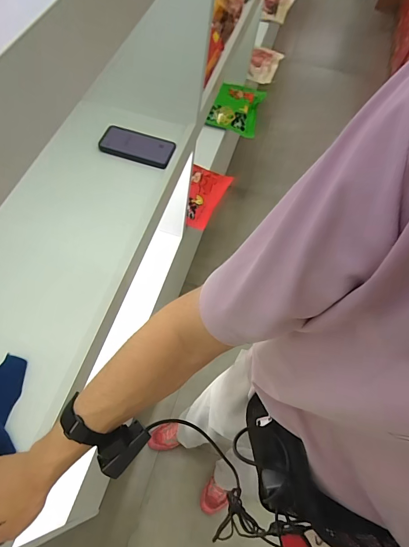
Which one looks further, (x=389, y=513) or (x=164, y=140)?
(x=164, y=140)

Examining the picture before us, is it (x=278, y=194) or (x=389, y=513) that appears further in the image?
(x=278, y=194)

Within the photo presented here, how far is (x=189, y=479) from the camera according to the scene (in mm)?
1160

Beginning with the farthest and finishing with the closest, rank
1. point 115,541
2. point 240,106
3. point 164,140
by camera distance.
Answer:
point 240,106, point 115,541, point 164,140

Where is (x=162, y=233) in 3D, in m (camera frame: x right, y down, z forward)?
(-0.162, -0.116, 1.158)

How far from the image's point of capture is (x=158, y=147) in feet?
2.596

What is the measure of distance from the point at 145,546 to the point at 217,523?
28.7cm

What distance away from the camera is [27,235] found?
575 millimetres

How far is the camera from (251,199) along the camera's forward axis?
6.749ft

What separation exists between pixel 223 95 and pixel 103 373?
4.724ft

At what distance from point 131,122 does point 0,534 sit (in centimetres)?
81.9

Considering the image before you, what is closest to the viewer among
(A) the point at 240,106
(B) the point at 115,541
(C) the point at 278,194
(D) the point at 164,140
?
(D) the point at 164,140

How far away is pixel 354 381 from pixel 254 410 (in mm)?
299

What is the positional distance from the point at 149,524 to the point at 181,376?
1.130 metres

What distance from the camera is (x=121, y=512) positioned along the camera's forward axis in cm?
105.6

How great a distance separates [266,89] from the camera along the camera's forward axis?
5.395ft

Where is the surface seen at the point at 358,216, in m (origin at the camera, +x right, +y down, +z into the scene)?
(0.078, -0.026, 0.197)

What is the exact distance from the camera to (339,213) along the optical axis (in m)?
0.203

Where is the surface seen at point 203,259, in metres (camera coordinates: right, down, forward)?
(-0.030, -0.040, 1.707)

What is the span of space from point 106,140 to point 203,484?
47.36 inches

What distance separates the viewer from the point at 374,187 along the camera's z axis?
188 millimetres

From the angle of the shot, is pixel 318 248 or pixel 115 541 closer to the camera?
pixel 318 248

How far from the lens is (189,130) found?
843mm
